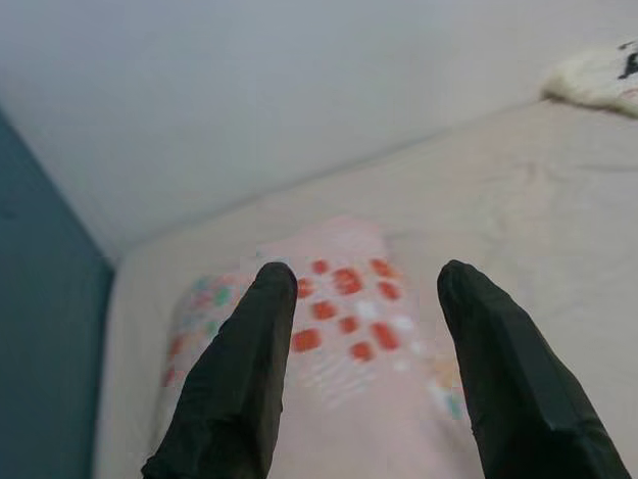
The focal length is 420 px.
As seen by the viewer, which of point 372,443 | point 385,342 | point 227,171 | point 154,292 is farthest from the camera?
point 227,171

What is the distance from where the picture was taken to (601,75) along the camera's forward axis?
3.454ft

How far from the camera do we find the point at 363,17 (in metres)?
0.889

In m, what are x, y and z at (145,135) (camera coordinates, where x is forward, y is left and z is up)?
(0.862, 0.358, 0.215)

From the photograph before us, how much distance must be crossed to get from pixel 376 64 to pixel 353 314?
692 mm

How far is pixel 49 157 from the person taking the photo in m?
0.826

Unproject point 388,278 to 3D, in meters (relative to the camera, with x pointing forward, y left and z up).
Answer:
(0.514, -0.086, -0.048)

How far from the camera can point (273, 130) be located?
938 mm

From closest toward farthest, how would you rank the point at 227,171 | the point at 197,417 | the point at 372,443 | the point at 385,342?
the point at 197,417 → the point at 372,443 → the point at 385,342 → the point at 227,171

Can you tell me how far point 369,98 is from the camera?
3.209 ft

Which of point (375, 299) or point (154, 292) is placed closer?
point (375, 299)

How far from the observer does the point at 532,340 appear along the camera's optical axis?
0.072 meters

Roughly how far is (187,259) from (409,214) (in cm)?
45.9

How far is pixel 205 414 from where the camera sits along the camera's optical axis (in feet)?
0.204

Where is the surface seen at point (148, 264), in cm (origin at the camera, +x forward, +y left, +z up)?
(87.8, 35.8, -5.2)

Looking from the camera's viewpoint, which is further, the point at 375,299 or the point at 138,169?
the point at 138,169

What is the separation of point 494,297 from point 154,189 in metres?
0.929

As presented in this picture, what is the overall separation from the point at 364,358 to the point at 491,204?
0.535 m

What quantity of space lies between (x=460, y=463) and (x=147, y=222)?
0.822 meters

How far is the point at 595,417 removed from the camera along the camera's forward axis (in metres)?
0.061

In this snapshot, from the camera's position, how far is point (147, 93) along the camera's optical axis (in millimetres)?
830

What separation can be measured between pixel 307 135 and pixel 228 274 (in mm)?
508

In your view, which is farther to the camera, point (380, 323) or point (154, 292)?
point (154, 292)
